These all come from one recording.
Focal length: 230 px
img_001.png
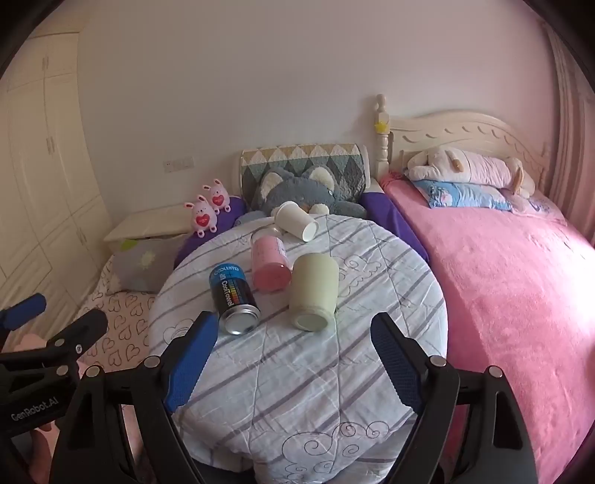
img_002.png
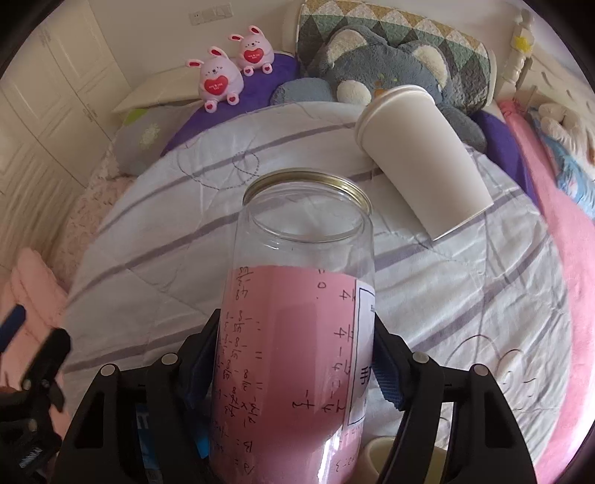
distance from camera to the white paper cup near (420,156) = 11.2 cm
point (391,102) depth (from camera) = 11.0 cm
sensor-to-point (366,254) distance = 9.0 cm
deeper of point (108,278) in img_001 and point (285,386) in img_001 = Point (108,278) in img_001
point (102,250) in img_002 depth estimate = 16.2 cm
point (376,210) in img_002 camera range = 15.2 cm
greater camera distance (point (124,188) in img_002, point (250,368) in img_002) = Point (124,188) in img_002
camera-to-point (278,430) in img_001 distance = 21.1 cm
